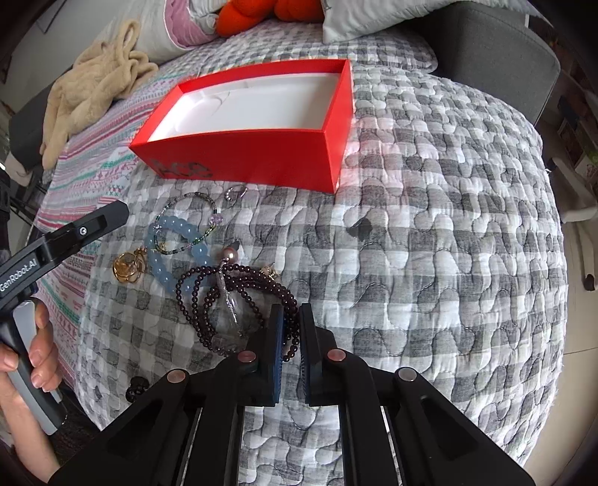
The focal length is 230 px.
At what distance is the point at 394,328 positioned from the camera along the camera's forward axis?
0.114 metres

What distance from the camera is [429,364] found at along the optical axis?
10.1 centimetres

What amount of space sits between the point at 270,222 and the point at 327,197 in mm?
42

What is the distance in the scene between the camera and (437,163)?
0.461 feet

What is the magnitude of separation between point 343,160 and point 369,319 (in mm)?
114

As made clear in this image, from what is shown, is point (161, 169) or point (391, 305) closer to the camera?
point (391, 305)

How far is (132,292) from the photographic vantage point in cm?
16.2

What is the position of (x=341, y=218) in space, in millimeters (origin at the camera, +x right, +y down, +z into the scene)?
(31, -22, 144)

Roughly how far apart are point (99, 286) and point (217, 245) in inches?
6.08

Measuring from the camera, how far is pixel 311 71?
0.456 ft

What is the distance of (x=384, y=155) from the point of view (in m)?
0.153

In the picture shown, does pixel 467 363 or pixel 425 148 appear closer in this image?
pixel 467 363

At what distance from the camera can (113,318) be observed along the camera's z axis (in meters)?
0.157

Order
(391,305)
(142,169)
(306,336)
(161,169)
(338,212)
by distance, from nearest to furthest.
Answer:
(306,336)
(391,305)
(338,212)
(161,169)
(142,169)

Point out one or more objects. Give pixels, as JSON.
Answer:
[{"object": "beige fleece", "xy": [93, 86]}, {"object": "dark purple bead necklace", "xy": [239, 295]}, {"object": "blue bracelet", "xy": [175, 254]}, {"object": "grey seat", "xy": [493, 49]}]

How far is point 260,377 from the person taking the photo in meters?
0.072

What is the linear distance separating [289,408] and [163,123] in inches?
10.16

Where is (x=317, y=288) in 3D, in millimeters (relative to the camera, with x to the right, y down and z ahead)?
(15, 21, 131)
